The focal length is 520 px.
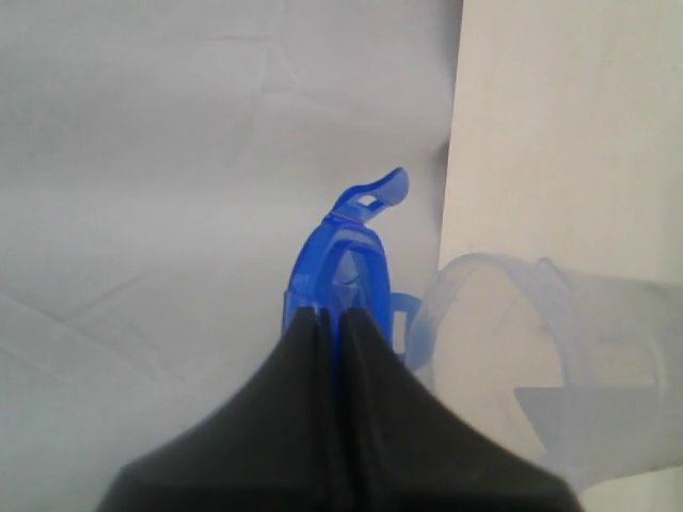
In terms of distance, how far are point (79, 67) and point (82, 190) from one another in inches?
3.36

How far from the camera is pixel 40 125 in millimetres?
361

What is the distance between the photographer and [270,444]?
63 mm

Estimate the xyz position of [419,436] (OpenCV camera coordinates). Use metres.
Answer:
(0.010, 0.026, 0.067)

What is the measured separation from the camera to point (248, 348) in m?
0.418

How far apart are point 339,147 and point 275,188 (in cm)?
6.7

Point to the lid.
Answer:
[359, 250]

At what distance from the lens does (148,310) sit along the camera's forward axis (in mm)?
389

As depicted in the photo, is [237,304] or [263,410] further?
[237,304]

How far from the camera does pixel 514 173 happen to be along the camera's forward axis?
40.1 cm

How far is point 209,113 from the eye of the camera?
0.405 metres

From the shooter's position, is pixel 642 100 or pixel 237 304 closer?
pixel 642 100

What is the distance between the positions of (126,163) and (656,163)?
34.3cm

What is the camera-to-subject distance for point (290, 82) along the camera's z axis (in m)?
0.429

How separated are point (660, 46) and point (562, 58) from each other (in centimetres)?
7.2

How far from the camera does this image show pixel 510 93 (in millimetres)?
413

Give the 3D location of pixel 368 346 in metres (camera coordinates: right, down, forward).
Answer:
(0.005, 0.021, 0.097)

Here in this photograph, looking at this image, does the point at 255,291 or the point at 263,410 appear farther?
the point at 255,291
